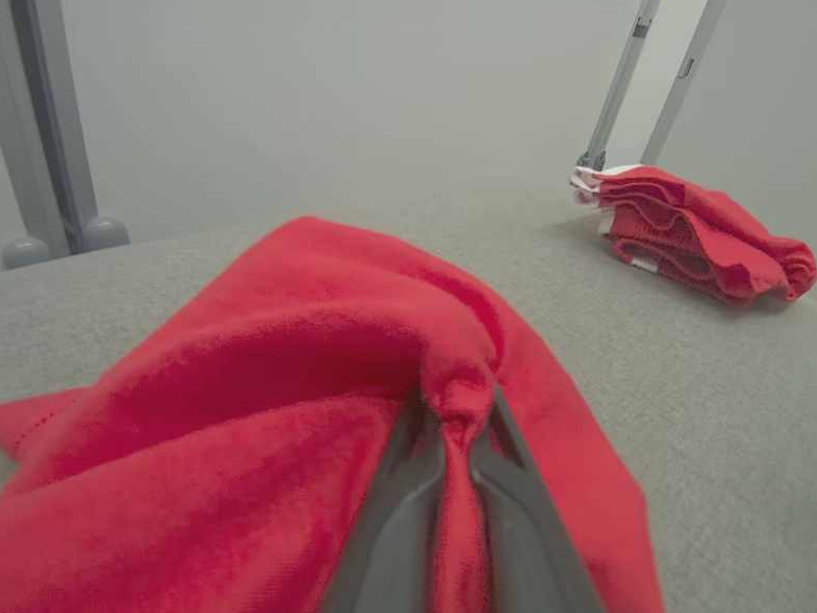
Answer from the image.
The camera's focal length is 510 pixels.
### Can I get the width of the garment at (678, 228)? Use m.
Roughly 0.063m.

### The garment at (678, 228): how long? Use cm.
I'd say 17.9cm.

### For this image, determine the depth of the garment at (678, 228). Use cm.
The garment at (678, 228) sits about 33.2cm away.

